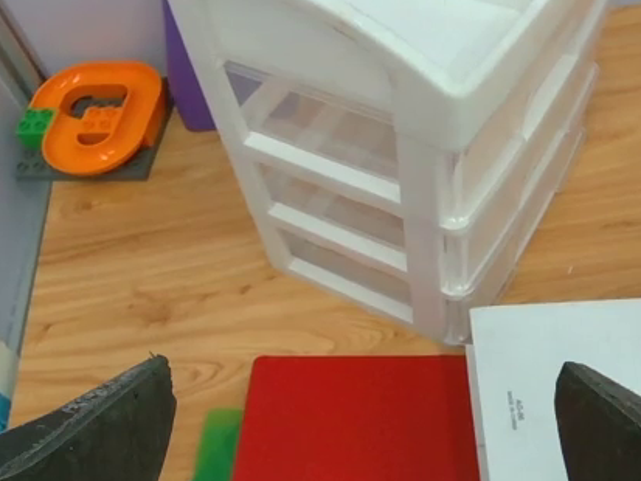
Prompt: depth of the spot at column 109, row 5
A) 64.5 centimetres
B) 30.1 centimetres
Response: A) 64.5 centimetres

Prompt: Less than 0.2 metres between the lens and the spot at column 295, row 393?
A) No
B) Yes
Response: A) No

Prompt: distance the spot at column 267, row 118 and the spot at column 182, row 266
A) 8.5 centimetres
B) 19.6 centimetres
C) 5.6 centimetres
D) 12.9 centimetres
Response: B) 19.6 centimetres

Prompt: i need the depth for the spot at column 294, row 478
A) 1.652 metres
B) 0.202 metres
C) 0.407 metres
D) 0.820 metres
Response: C) 0.407 metres

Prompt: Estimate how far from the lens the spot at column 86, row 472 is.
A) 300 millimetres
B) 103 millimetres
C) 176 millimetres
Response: B) 103 millimetres

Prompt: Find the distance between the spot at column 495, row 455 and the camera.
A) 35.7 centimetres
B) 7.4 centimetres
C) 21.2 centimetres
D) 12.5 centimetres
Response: A) 35.7 centimetres

